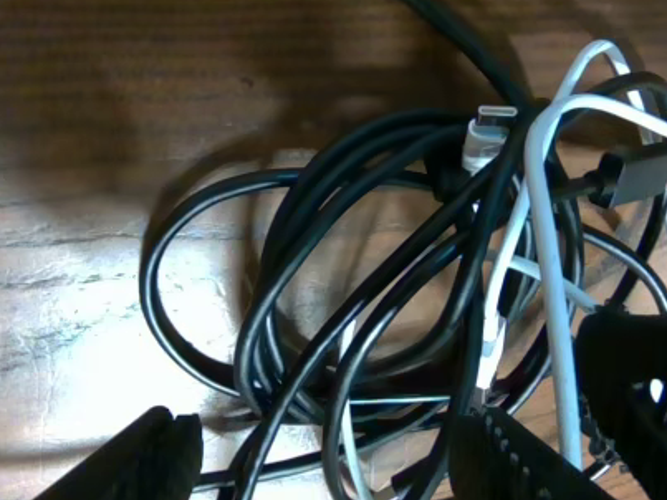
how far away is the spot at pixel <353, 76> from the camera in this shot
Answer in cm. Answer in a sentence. Relative to the camera, the spot at pixel <353, 76> sits at a depth of 13.5 centimeters.
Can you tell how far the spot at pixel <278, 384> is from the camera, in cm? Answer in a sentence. From the lens, the spot at pixel <278, 384> is about 13.7 centimeters away.
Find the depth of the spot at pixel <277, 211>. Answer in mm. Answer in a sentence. The spot at pixel <277, 211> lies at roughly 128 millimeters from the camera.
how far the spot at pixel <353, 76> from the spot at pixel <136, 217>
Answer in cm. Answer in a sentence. The 3D distance between the spot at pixel <353, 76> and the spot at pixel <136, 217> comes to 6.4 centimeters.
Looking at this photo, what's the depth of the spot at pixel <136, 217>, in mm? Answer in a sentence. From where the picture was taken, the spot at pixel <136, 217> is about 132 millimeters away.
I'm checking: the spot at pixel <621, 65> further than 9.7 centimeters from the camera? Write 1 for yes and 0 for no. 1
